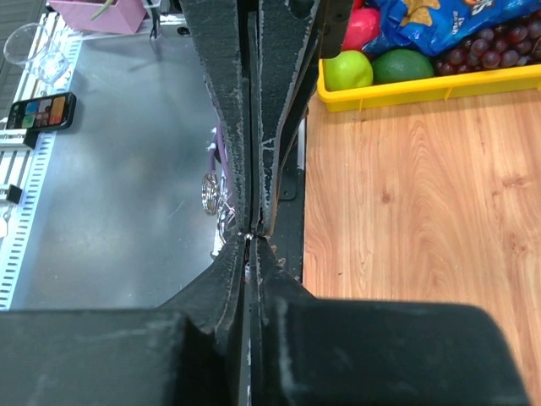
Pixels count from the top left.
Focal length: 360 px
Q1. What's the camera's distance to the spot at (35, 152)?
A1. It's 65.2 cm away.

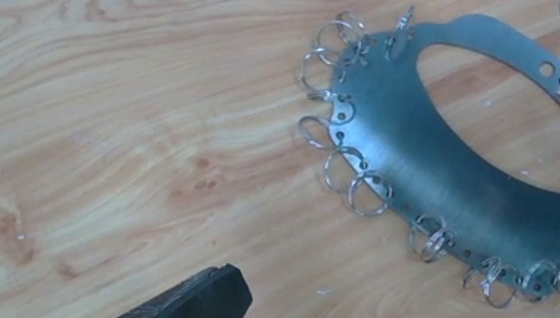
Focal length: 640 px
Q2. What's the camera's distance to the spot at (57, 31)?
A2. It's 34.6 cm away.

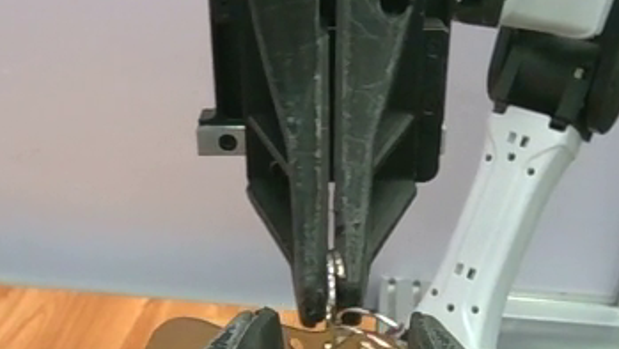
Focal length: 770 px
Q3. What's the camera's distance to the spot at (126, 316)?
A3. It's 84.1 cm away.

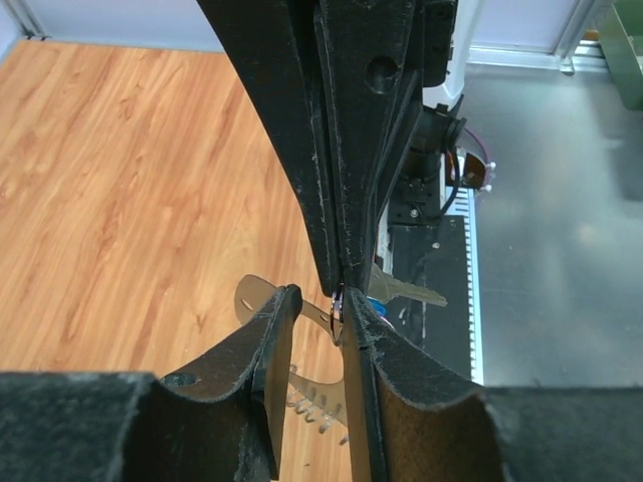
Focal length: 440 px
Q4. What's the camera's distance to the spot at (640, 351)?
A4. It's 49.5 cm away.

